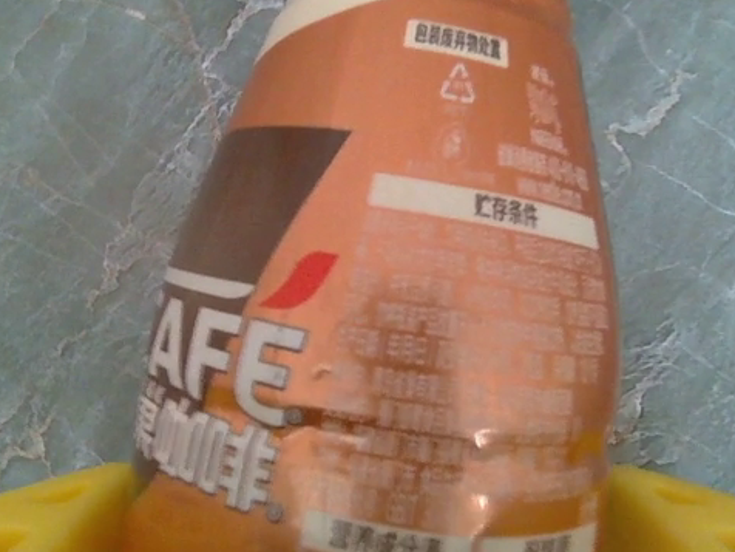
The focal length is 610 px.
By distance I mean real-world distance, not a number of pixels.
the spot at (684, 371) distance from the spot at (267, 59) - 3.3 inches
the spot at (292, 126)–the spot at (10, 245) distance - 3.4 inches
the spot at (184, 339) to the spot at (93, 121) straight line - 2.9 inches
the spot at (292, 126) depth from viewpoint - 2.4 inches
